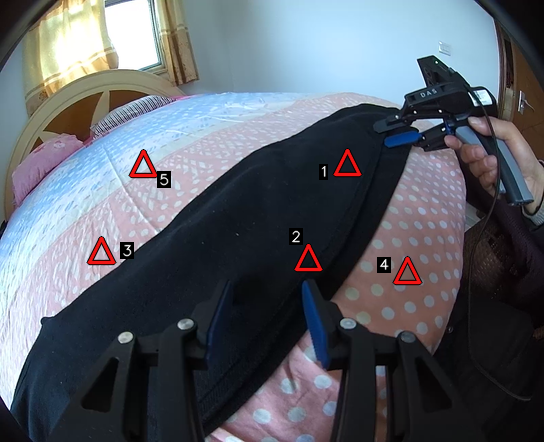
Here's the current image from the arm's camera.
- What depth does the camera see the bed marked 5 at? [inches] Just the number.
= 14.1
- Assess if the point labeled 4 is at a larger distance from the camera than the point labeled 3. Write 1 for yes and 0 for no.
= 0
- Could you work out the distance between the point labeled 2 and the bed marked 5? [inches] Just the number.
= 15.2
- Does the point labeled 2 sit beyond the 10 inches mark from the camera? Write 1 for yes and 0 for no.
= 0
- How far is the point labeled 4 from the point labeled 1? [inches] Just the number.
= 5.7
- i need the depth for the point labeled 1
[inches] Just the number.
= 8.9
